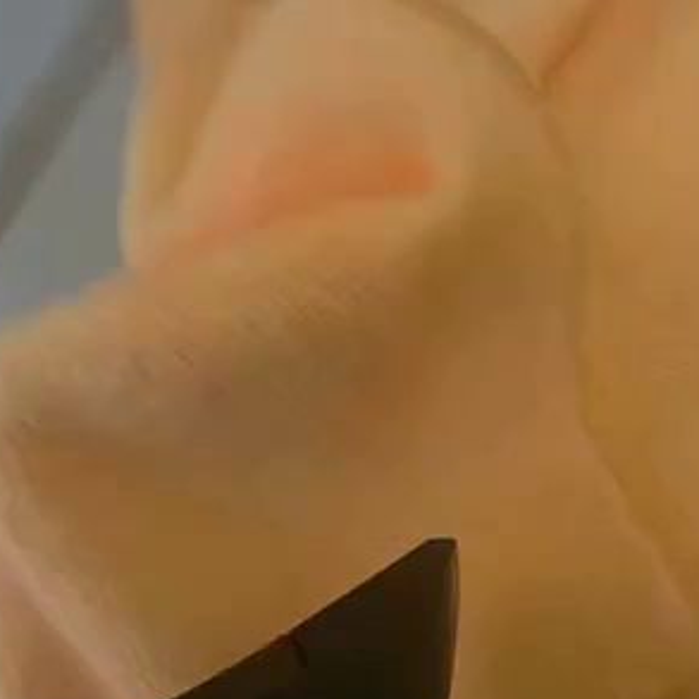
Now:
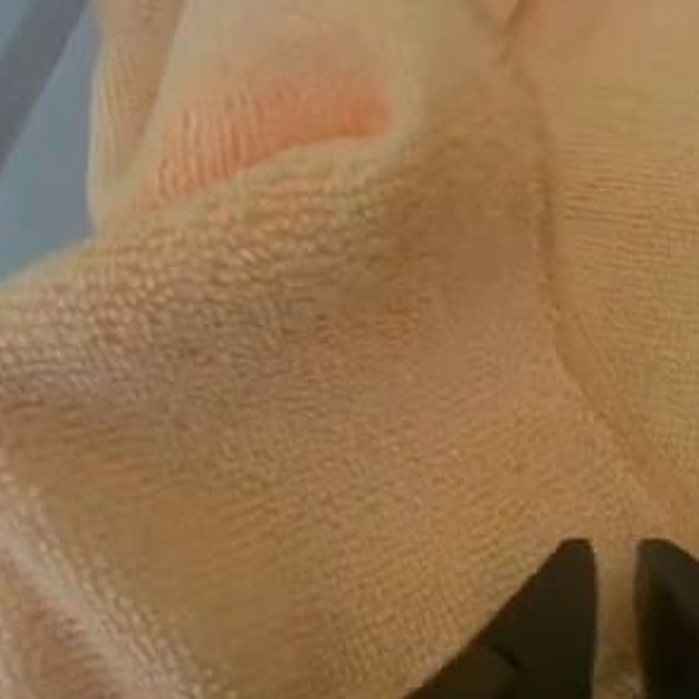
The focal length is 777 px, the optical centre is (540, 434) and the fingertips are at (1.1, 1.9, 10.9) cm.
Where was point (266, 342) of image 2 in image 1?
[295, 386]
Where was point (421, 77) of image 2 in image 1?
[466, 143]
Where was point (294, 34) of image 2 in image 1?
[344, 91]
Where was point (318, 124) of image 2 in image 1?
[361, 183]
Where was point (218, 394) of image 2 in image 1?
[242, 436]
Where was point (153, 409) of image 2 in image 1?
[175, 448]
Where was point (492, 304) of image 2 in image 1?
[515, 362]
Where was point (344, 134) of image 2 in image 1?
[388, 192]
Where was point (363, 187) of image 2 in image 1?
[405, 244]
